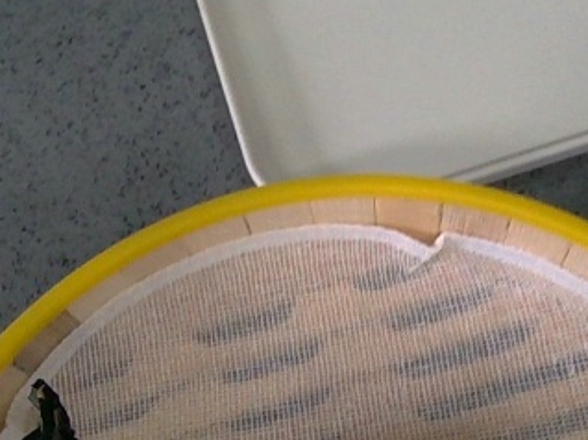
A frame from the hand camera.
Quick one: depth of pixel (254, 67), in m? It's about 0.300 meters away.
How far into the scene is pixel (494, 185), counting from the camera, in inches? Around 10.2 inches.
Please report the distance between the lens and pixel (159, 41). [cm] That's 31.8 centimeters.
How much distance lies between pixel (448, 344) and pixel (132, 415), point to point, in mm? They're about 92 millimeters apart.
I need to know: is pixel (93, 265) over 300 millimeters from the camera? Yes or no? no
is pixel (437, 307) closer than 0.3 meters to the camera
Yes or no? yes
